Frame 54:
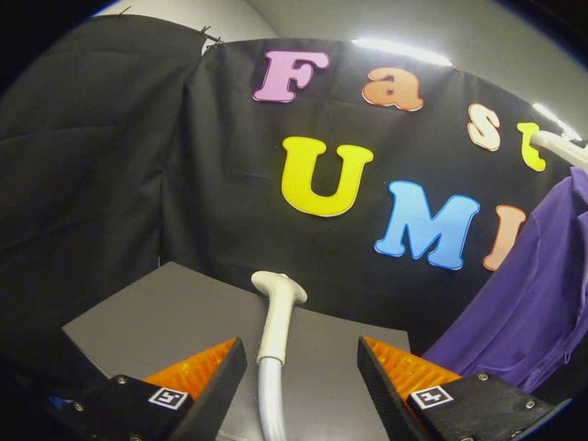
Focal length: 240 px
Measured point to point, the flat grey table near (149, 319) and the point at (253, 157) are 700 millimeters apart.
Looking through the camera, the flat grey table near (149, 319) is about 315 millimeters away.
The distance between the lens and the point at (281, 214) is 880 millimeters.
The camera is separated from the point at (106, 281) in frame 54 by 685 millimeters.
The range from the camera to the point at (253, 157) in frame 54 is 842 millimeters.
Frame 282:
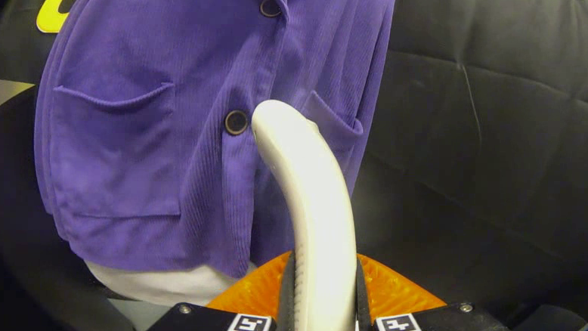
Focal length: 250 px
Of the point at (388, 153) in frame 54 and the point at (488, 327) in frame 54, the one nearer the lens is the point at (488, 327) in frame 54.
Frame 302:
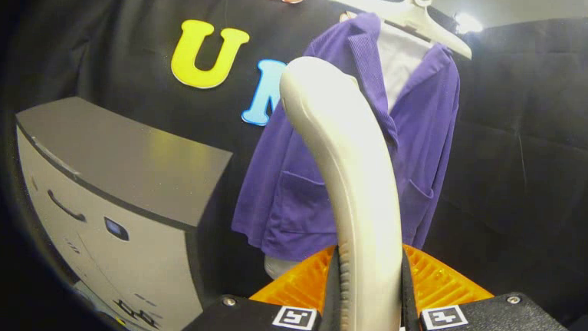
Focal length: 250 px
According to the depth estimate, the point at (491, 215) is 619 millimeters from the camera.
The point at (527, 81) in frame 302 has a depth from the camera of 506 millimeters.
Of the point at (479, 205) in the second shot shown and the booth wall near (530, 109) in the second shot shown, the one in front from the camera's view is the booth wall near (530, 109) in the second shot shown.
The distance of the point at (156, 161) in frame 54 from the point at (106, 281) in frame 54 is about 577 millimeters.
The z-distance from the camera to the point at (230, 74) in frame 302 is 801 millimeters.
